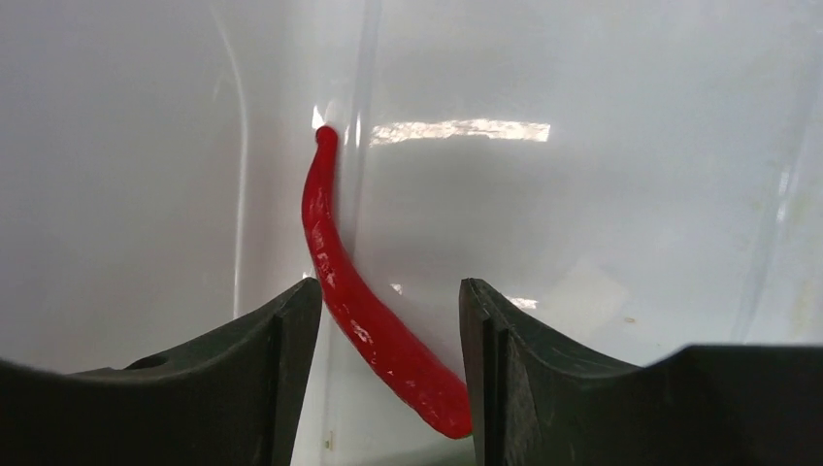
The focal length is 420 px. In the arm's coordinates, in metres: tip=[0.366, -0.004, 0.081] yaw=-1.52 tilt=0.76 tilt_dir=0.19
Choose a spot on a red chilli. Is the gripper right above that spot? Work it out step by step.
Red chilli: at (427, 385)
Spot straight below the gripper: (408, 255)
Offset right in the picture ≈ 0.011 m
Offset up in the picture ≈ -0.059 m
Picture right, in the arm's axes = (cos(yaw), sin(yaw)) = (cos(-1.52), sin(-1.52)) = (0.051, -0.999)
Picture up, in the arm's axes = (-sin(yaw), cos(yaw)) = (0.999, 0.051)
Move = offset right × picture right + offset up × picture up = 0.011 × (0.051, -0.999) + (-0.059) × (0.999, 0.051) = (-0.058, -0.014) m
Goal = tip + move = (0.366, -0.004) + (-0.058, -0.014) = (0.308, -0.018) m
Length of the move = √((-0.058)² + (-0.014)²) = 0.060 m
Lined up (within 0.02 m)? 0.060 ≥ 0.02, so no
